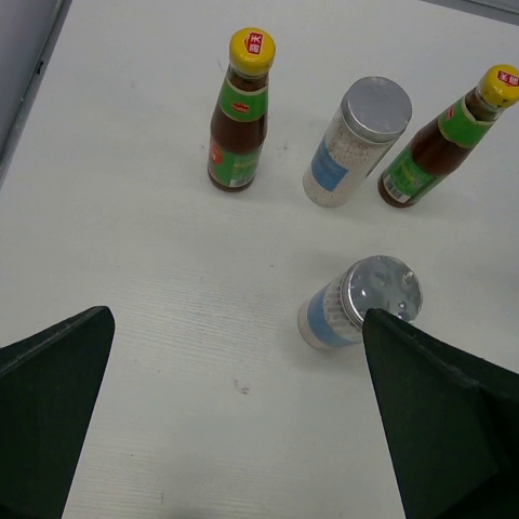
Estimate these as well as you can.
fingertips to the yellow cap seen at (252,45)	8.4in
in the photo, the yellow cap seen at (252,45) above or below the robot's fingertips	above
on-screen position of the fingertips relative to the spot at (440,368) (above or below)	above
